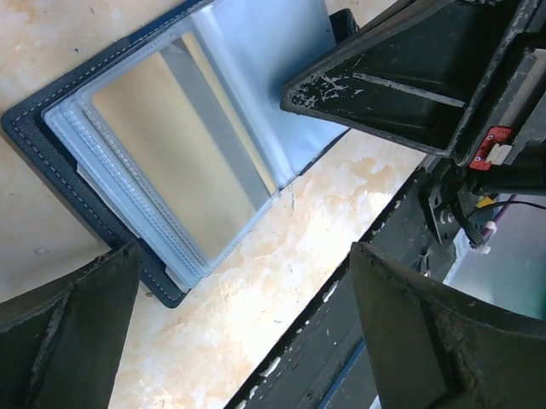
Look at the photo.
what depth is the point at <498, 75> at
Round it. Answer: 0.14 m.
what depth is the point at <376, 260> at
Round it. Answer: 0.12 m.
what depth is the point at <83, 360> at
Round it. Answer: 0.09 m.
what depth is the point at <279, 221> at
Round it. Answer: 0.21 m.
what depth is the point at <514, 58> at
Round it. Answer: 0.13 m.
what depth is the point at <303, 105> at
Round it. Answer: 0.18 m.
